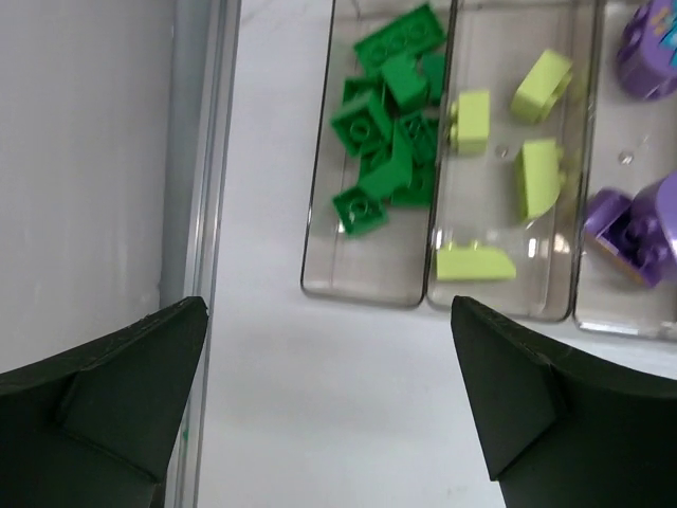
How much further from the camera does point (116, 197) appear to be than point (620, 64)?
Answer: 9 cm.
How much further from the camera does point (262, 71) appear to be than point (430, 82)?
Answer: 6 cm.
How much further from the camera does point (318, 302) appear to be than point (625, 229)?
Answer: 7 cm.
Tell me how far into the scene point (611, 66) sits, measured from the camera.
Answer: 28 cm.
